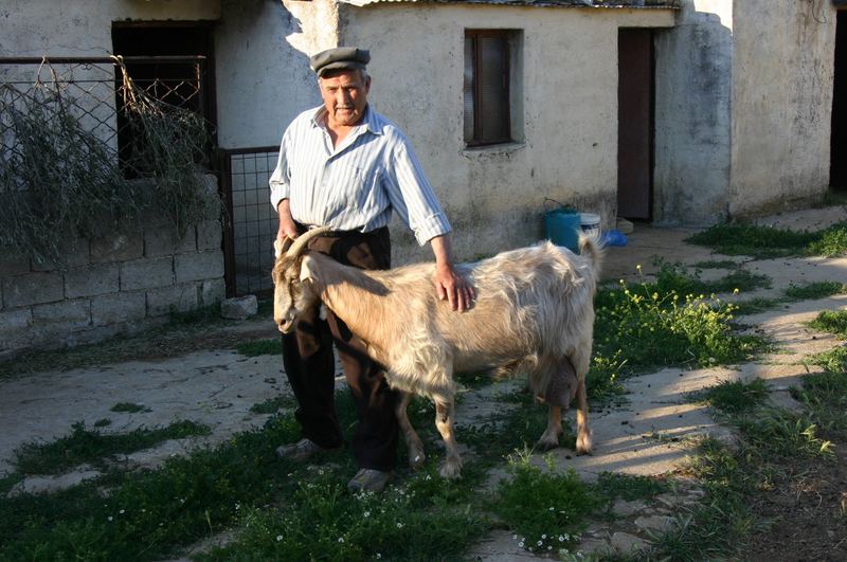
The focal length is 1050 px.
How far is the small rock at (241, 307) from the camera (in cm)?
888.3
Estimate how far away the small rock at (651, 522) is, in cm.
473.0
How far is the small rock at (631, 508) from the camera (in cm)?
489.8
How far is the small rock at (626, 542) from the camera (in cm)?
454.3
